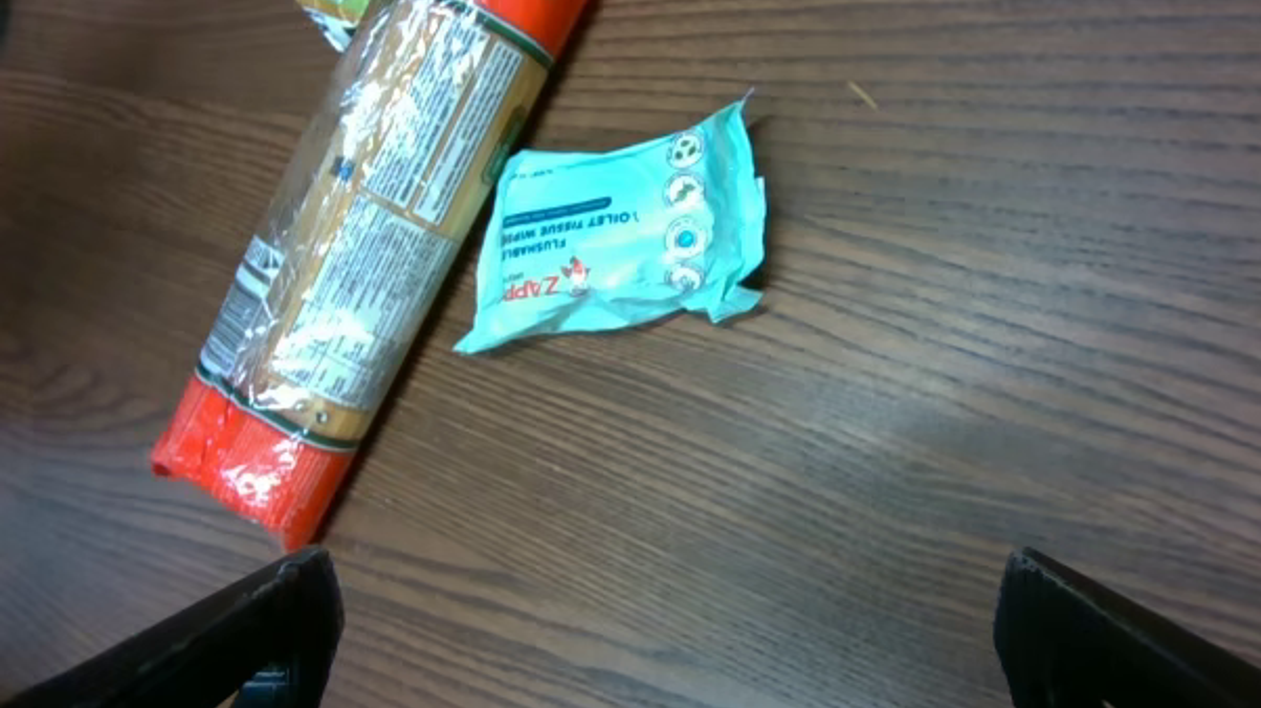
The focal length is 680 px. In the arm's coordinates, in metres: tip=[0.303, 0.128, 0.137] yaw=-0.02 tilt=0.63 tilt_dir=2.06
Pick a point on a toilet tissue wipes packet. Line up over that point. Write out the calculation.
Toilet tissue wipes packet: pixel (625, 227)
Going straight down, the gripper lands at: (812, 485)
Error right in the picture ≈ -0.055 m
Error up in the picture ≈ 0.087 m
Picture right, in the arm's axes = (cos(yaw), sin(yaw)) = (cos(-0.02), sin(-0.02)) = (1.000, -0.020)
Picture up, in the arm's axes = (-sin(yaw), cos(yaw)) = (0.020, 1.000)
Move = error right × picture right + error up × picture up = -0.055 × (1.000, -0.020) + 0.087 × (0.020, 1.000) = (-0.053, 0.088) m
New position = tip + move = (0.303, 0.128) + (-0.053, 0.088) = (0.250, 0.216) m
Length of the move = √((-0.053)² + 0.088²) = 0.103 m
Lined up to begin with (within 0.02 m)? 0.103 ≥ 0.02, so no
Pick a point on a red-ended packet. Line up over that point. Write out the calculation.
Red-ended packet: pixel (449, 57)
Going straight down, the gripper lands at: (812, 485)
Error right in the picture ≈ -0.126 m
Error up in the picture ≈ 0.158 m
Picture right, in the arm's axes = (cos(yaw), sin(yaw)) = (cos(-0.02), sin(-0.02)) = (1.000, -0.020)
Picture up, in the arm's axes = (-sin(yaw), cos(yaw)) = (0.020, 1.000)
Move = error right × picture right + error up × picture up = -0.126 × (1.000, -0.020) + 0.158 × (0.020, 1.000) = (-0.123, 0.161) m
New position = tip + move = (0.303, 0.128) + (-0.123, 0.161) = (0.180, 0.289) m
Length of the move = √((-0.123)² + 0.161²) = 0.203 m
Lined up to begin with (within 0.02 m)? 0.203 ≥ 0.02, so no
